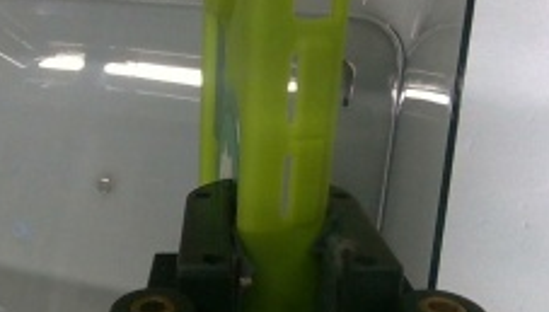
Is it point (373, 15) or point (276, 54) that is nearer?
point (276, 54)

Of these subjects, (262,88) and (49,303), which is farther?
(49,303)

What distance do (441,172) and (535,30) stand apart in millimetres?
130

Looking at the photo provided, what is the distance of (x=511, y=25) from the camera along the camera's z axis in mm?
215

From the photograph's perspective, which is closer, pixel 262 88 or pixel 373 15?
pixel 262 88

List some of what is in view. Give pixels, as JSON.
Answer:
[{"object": "clear smoky-grey rectangular plastic bin", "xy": [68, 151]}]

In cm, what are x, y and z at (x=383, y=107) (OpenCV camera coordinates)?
(4.2, -1.8, 21.3)

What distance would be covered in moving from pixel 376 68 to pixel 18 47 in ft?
0.517

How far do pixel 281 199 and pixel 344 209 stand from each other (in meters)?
0.017

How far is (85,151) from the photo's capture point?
0.724 ft

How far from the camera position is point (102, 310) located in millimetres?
208

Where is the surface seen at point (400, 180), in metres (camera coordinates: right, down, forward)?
(0.047, 0.010, 0.205)

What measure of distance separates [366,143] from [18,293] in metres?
0.159

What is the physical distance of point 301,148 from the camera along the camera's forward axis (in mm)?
81

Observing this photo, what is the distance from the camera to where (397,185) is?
0.675ft

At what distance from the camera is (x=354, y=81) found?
0.216m

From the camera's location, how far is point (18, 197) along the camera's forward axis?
220mm

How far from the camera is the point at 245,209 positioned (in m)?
0.085
